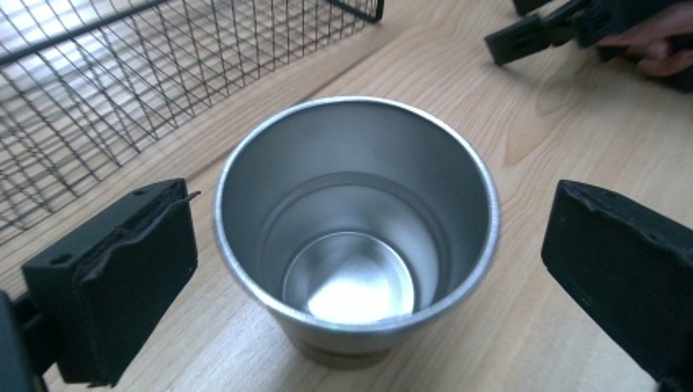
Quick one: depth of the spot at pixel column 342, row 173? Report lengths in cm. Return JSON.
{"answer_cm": 14.8}
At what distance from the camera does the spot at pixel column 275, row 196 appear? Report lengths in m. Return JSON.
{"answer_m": 0.138}
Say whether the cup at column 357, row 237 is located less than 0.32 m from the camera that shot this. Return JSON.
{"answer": true}
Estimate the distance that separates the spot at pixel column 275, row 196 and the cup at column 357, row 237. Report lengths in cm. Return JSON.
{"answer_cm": 4.8}
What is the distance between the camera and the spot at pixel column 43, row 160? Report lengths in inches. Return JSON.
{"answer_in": 8.2}
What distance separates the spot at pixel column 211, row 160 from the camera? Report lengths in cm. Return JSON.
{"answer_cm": 21.2}
